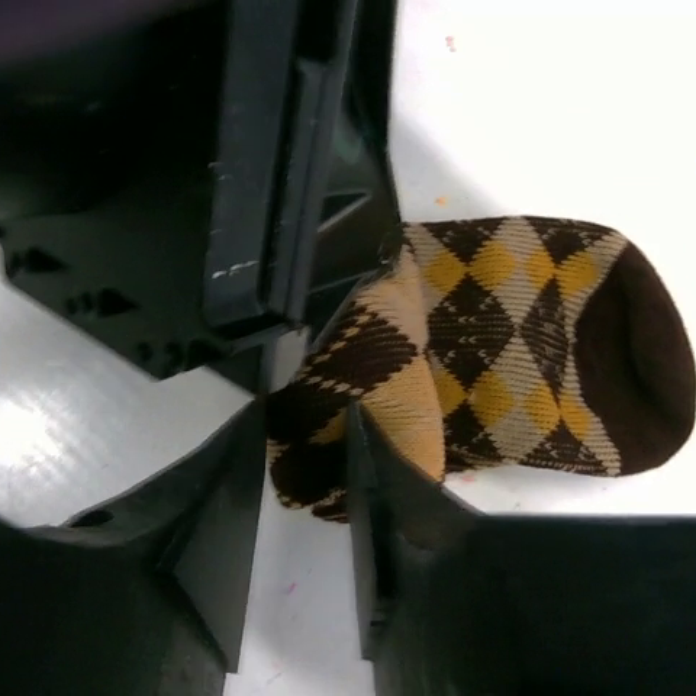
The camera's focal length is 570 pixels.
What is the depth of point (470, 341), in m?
0.172
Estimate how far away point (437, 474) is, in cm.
15.1
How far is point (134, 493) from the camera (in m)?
0.087
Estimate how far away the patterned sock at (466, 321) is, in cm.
17.5
